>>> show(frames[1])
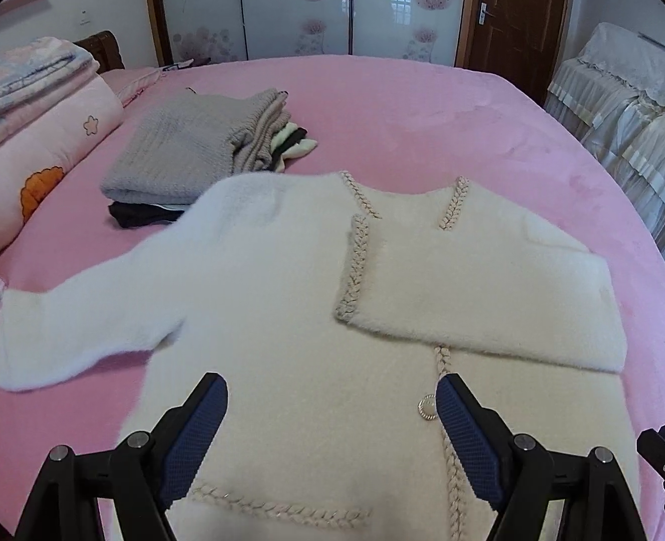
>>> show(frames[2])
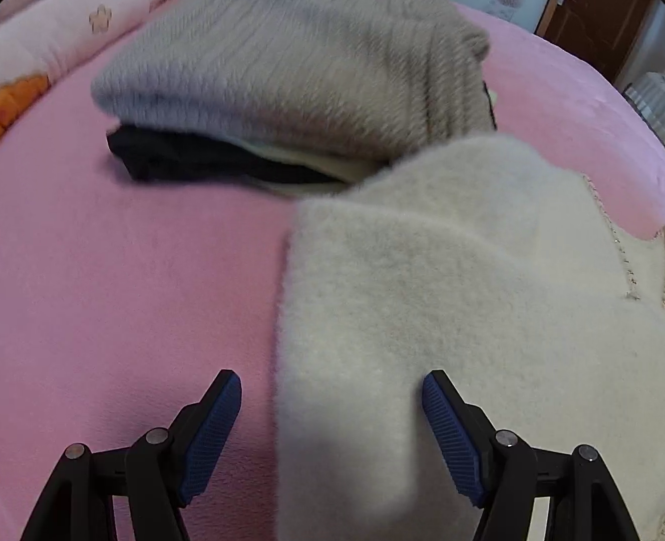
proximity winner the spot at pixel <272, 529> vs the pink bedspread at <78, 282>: The spot at pixel <272, 529>.
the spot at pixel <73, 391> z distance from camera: 10.2 cm.
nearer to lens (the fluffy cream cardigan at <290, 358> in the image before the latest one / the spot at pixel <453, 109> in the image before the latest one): The fluffy cream cardigan at <290, 358> in the image before the latest one.
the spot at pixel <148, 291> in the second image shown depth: 13.3 cm.
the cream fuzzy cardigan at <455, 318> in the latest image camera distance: 11.1 cm.
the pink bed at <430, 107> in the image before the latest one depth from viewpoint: 71.8 cm.
